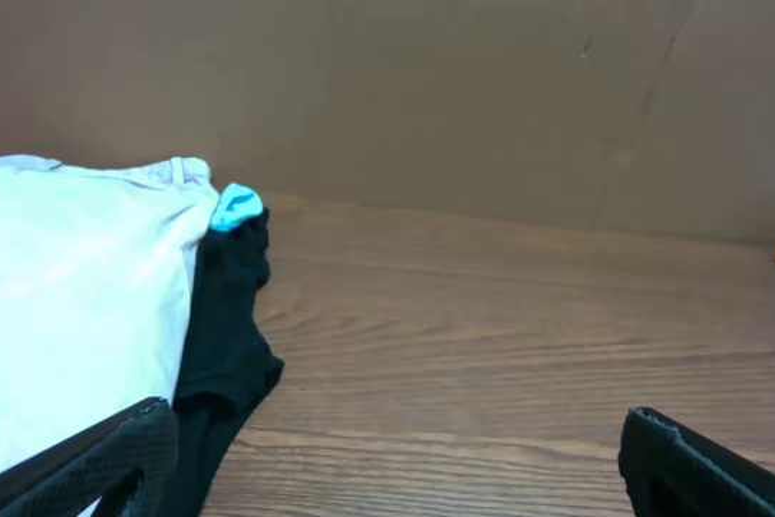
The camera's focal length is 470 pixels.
Horizontal side of the fingertips where the black garment @ (228, 345) appears: left
Best lateral move for the gripper to clear the beige shorts @ (56, 287): right.
